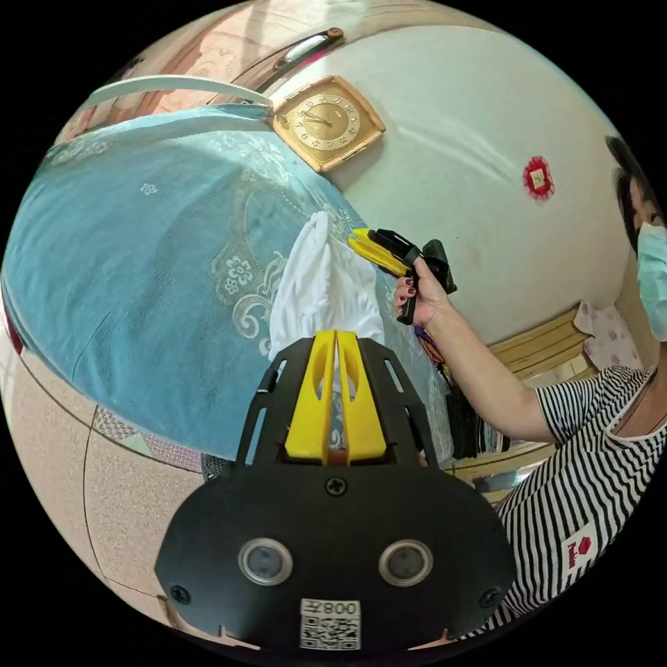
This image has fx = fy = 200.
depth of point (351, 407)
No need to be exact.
0.08 metres.
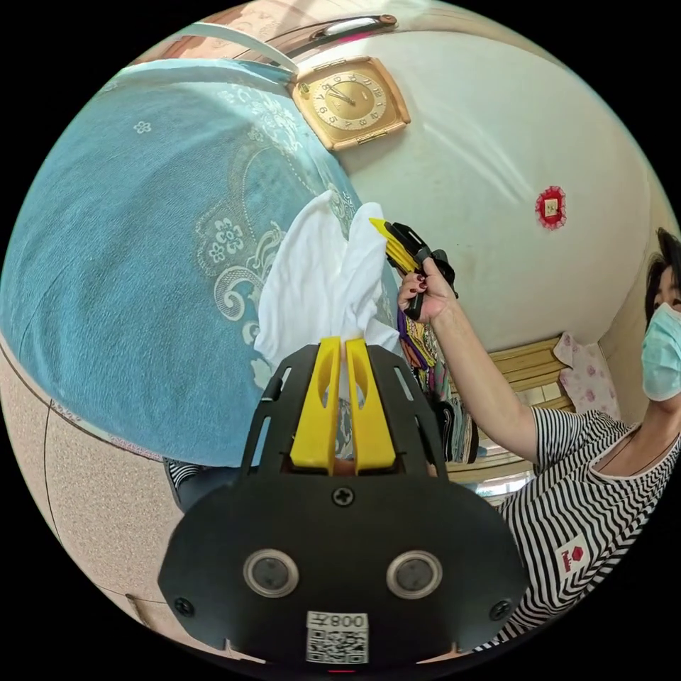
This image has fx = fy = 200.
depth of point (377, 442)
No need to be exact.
0.07 metres.
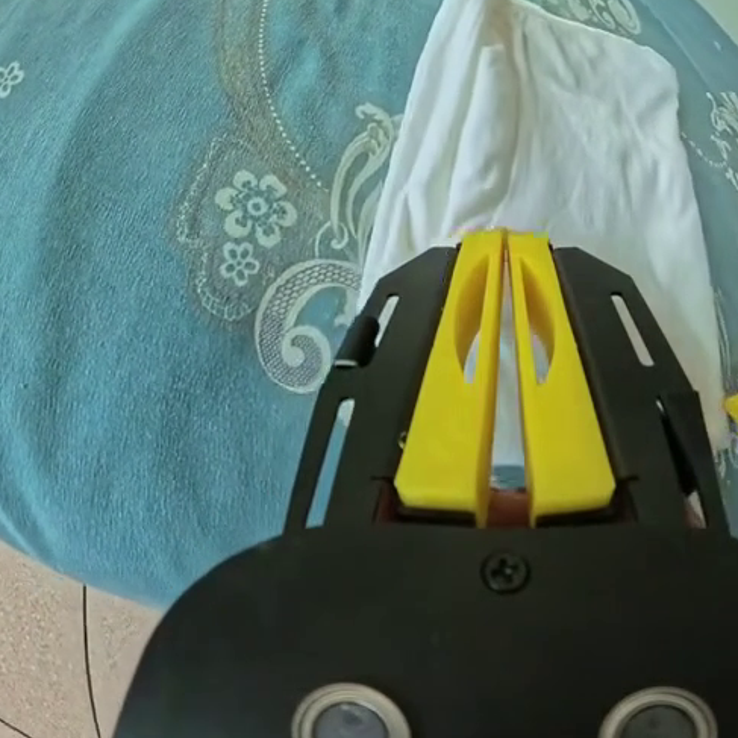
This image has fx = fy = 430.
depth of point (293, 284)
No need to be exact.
0.19 metres.
